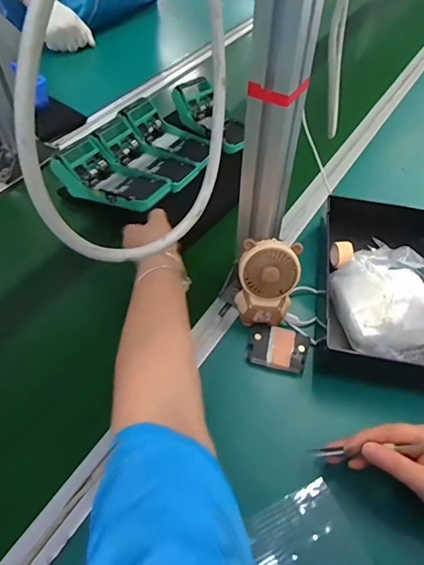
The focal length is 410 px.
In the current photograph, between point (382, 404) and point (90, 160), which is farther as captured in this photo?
point (90, 160)

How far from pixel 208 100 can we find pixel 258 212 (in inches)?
16.42

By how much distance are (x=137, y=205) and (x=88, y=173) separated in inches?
4.65

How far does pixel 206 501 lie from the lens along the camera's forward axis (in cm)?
25.3

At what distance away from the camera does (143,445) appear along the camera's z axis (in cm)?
27.4

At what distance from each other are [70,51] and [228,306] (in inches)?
32.37

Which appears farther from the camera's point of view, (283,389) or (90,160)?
(90,160)

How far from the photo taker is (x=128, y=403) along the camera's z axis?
0.318 metres

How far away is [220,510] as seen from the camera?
0.835ft

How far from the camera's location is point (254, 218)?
0.465 meters

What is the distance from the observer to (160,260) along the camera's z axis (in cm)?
46.7

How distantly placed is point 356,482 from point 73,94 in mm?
1008

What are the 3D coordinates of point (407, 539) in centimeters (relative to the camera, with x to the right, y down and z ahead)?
(18.3, 24.1, 38.8)

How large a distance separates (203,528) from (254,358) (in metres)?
0.251

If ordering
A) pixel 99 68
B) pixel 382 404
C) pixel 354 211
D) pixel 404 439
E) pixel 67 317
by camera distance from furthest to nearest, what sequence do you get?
1. pixel 99 68
2. pixel 354 211
3. pixel 67 317
4. pixel 382 404
5. pixel 404 439

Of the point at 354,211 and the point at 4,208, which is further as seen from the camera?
the point at 4,208

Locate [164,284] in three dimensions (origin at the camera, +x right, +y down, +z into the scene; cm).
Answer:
(-4.8, 0.2, 41.7)

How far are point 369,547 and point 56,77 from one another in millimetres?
1071

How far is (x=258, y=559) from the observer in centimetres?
34.6

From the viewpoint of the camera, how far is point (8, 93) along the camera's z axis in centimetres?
62.0

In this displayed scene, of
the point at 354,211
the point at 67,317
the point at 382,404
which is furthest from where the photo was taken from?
the point at 354,211

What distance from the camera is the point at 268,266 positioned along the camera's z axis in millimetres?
464

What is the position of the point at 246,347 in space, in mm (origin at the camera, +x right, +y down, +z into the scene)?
(42, 77, 494)
